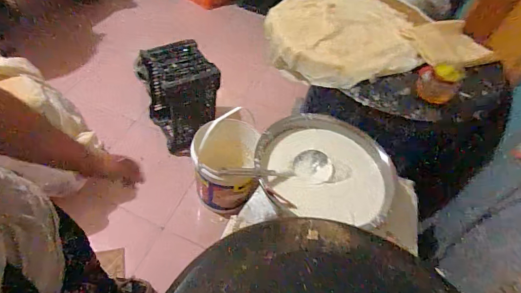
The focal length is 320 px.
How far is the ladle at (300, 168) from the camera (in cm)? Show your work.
Edges: (200, 164), (333, 173)
Physical size ≈ 37.9 cm
Size in the image = √((333 - 200)² + (173 - 164)²) = 133 px
Depth = focal length · physical size / size in the image = 320 · 37.9 / 133 = 91.2 cm
